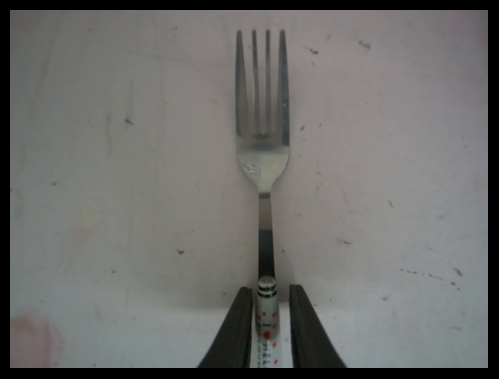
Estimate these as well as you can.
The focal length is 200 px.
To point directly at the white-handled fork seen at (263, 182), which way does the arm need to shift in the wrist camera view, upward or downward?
up

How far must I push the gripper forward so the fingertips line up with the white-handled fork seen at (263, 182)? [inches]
0.8 inches

